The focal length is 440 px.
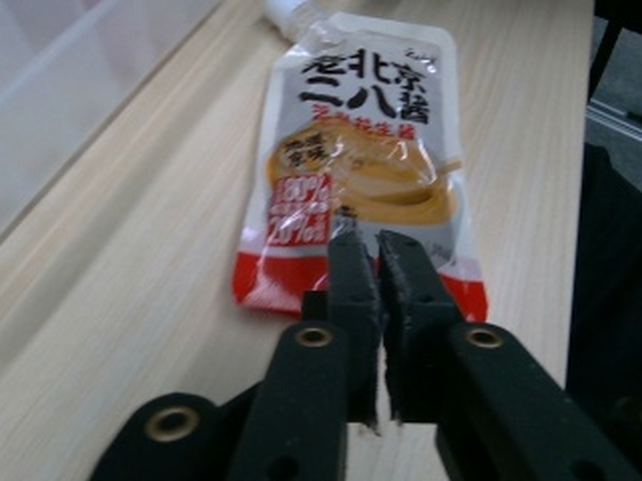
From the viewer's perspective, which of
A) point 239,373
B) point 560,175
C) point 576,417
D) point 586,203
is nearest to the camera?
point 576,417

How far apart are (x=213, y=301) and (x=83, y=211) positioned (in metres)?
0.060

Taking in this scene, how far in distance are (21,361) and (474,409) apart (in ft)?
0.450

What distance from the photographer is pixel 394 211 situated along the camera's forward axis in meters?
0.160

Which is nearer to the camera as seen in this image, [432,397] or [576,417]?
[576,417]

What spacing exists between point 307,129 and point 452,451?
13.6 centimetres

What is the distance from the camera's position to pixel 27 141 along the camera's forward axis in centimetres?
13.6

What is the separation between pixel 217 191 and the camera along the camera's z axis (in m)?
0.174

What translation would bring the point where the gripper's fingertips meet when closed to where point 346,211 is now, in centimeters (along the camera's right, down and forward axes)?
(-0.4, -1.7, 4.4)

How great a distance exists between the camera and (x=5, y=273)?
0.481 feet

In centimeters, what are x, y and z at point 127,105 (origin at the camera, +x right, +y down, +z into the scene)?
(-8.3, -5.8, 18.7)

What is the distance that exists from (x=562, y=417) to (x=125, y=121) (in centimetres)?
18.6

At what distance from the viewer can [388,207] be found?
16.0 centimetres

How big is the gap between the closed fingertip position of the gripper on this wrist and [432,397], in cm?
4.3

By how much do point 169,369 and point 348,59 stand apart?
0.502 ft

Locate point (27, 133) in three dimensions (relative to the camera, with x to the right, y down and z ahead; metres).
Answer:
(-0.090, -0.033, 0.134)

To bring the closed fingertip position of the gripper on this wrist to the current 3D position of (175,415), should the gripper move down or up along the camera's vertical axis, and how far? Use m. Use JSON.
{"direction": "down", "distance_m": 0.017}

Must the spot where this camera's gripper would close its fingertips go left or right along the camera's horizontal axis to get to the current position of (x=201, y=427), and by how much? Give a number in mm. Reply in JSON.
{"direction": "left", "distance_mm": 29}

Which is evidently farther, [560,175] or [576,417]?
[560,175]

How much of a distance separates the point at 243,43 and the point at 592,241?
0.243m

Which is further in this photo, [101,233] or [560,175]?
[560,175]

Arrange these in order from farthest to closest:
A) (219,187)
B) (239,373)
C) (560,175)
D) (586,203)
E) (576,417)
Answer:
(586,203) → (560,175) → (219,187) → (239,373) → (576,417)

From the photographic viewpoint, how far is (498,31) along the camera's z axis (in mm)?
257

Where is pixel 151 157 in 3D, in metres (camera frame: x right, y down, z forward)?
(-0.068, -0.034, 0.177)

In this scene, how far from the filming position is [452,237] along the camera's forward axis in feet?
0.551

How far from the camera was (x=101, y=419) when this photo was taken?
131mm

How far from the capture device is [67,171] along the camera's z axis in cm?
16.8
